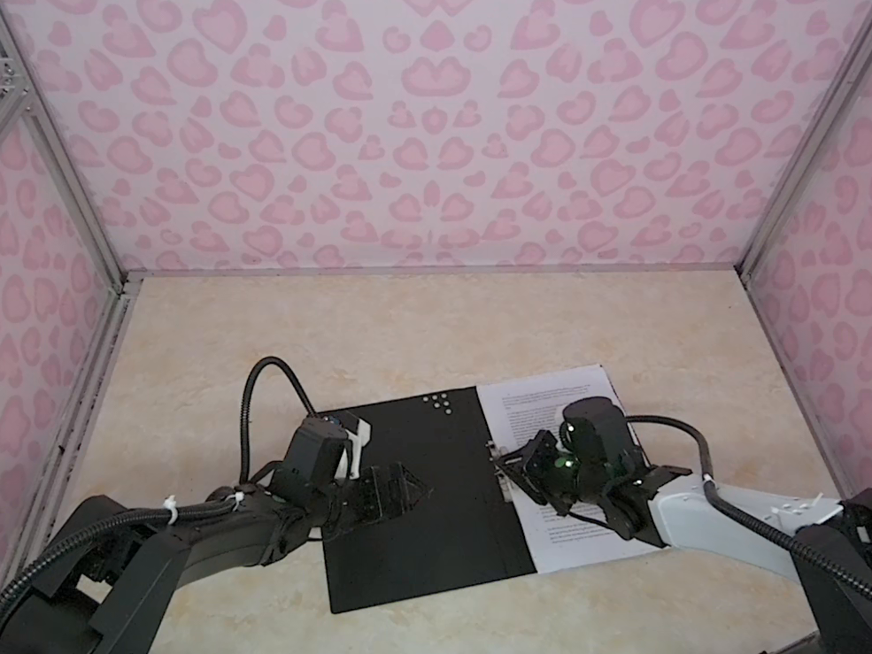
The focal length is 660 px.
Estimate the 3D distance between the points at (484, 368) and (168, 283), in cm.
60.5
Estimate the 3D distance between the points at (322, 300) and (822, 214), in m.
0.844
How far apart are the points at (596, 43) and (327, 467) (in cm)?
70.2
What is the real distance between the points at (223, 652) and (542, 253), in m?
0.845
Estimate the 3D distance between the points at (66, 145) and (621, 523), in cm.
97.8
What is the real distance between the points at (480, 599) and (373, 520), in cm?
19.1
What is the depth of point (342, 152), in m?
1.077
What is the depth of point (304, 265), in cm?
126.7
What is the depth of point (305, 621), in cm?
84.4
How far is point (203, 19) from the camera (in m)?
0.918
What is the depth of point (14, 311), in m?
0.973
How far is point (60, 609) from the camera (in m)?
0.461
